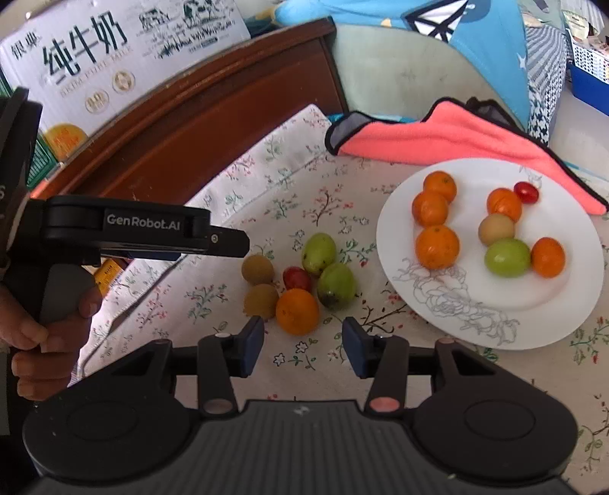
Sliding the red tomato at (525, 191) away from the orange at (297, 310)? Push it left or right, as the camera sees it?
Answer:
right
Two claims: the orange at (297, 310) is to the left of the red tomato at (525, 191), or the orange at (297, 310) is to the right of the red tomato at (525, 191), from the camera's view. Which direction appears in the false claim: right or left?
Answer:
right
If objects in the photo were listed from top to bottom, which of the red tomato at (525, 191) or the orange at (297, 310) would come earlier?
Answer:
the red tomato
Of left or right, which half of the picture contains the part of the white plate at (527, 312)?
Answer:
right
